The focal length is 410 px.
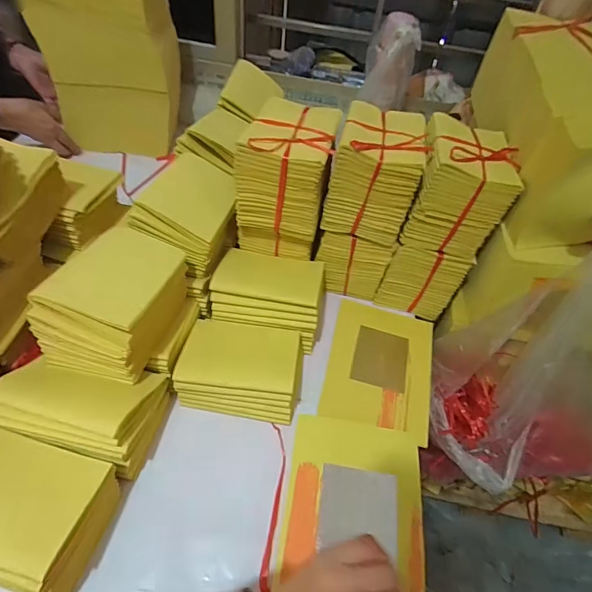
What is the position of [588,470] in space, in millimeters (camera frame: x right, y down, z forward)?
(525, 314, 728)

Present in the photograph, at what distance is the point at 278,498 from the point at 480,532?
1125 mm

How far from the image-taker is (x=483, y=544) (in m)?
1.297

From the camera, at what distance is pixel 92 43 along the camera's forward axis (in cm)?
76.8

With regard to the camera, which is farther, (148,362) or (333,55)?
(333,55)

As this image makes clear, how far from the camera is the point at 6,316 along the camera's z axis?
549mm

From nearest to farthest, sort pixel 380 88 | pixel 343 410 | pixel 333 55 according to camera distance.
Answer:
pixel 343 410 < pixel 380 88 < pixel 333 55

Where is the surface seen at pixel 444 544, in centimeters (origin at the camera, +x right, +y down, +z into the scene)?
(47.7, 79.7, 130.1)

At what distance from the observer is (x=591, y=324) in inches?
22.15

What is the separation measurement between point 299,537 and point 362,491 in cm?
8.9

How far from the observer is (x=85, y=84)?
83.9 centimetres

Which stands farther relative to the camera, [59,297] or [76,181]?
[76,181]

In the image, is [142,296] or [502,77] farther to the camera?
[502,77]

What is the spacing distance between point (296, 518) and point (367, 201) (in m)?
0.420

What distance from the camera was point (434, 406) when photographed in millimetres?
620

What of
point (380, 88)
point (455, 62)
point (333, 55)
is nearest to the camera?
point (380, 88)

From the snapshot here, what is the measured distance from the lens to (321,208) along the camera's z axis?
0.619 meters

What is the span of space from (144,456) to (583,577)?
4.922 ft

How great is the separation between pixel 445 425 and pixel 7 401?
57.7 centimetres

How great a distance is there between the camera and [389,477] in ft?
1.600

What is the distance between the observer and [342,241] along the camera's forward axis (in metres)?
0.649

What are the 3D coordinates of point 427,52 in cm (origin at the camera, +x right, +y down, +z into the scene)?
(71.8, -132.7, 221.1)

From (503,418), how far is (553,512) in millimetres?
974
